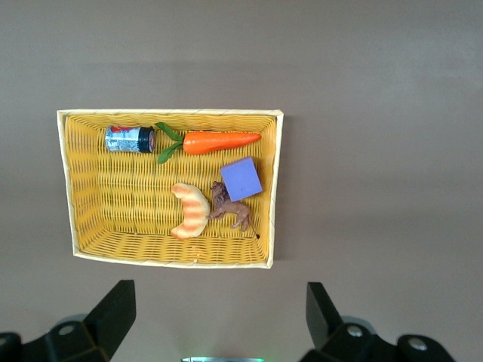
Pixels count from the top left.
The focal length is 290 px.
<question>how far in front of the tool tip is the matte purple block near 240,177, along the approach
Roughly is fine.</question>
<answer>The matte purple block near 240,177: 36 cm.</answer>
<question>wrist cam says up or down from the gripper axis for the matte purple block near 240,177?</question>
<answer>I'd say up.</answer>
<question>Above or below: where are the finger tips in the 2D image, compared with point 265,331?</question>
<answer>The finger tips appear above point 265,331 in the 2D image.</answer>
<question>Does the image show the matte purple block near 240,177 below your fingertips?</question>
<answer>No.</answer>
